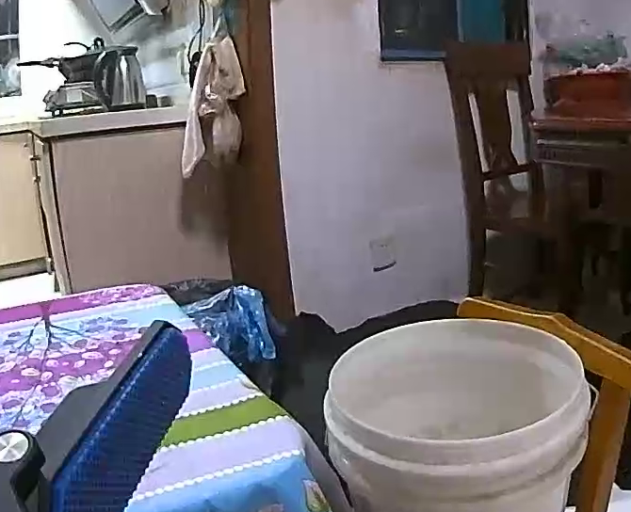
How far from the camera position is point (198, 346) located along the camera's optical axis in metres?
0.70

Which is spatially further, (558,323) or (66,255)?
(66,255)

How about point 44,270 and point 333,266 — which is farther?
point 44,270

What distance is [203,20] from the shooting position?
1.72 metres

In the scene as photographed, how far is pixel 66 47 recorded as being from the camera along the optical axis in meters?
2.75

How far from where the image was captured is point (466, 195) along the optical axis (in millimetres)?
1817

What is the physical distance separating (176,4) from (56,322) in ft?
5.17

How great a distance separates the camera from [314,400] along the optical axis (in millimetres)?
1215

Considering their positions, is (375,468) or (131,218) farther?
(131,218)

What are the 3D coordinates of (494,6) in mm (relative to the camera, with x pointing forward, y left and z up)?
(1972, -666, 944)

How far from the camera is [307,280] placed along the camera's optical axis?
1609 millimetres

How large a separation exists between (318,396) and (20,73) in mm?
2935

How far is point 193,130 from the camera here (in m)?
1.48

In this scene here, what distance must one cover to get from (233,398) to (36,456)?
501 mm

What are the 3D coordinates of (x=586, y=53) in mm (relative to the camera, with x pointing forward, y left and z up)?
(1752, -927, 690)

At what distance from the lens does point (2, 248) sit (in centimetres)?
278.4

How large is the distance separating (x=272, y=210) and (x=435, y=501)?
45.89 inches
